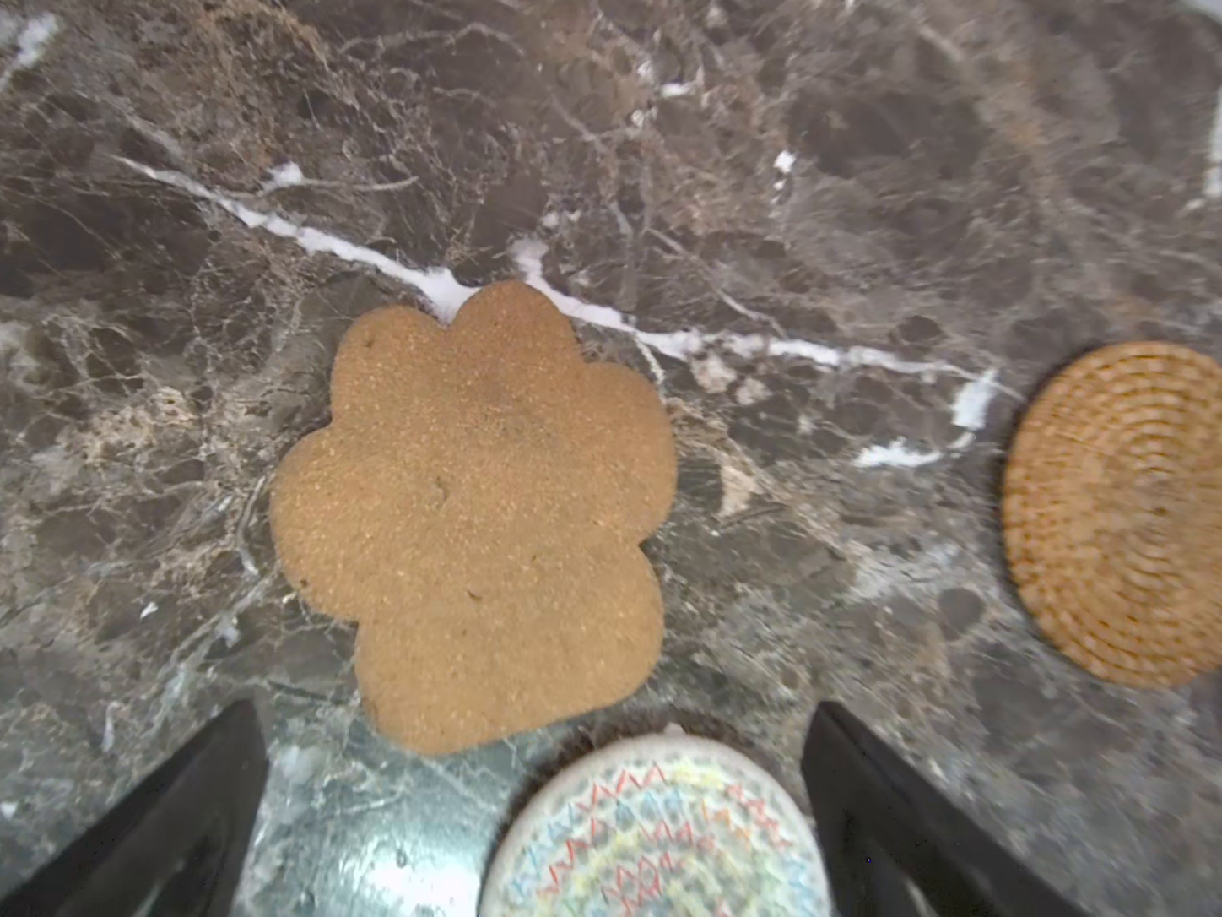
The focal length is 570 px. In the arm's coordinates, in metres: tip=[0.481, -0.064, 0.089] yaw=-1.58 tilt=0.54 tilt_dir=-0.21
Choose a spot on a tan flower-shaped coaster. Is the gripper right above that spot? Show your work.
Tan flower-shaped coaster: at (474, 500)
Where the gripper would land: (494, 614)
Error right in the image ≈ -0.005 m
Error up in the image ≈ 0.031 m
Image right, in the arm's axes = (cos(yaw), sin(yaw)) = (cos(-1.58), sin(-1.58)) = (-0.009, -1.000)
Image up, in the arm's axes = (-sin(yaw), cos(yaw)) = (1.000, -0.009)
Move = error right × image right + error up × image up = -0.005 × (-0.009, -1.000) + 0.031 × (1.000, -0.009) = (0.031, 0.005) m
Goal = tip + move = (0.481, -0.064) + (0.031, 0.005) = (0.512, -0.059) m
Distance to move = √(0.031² + 0.005²) = 0.031 m
Lined up (within 0.02 m)? 0.031 ≥ 0.02, so no
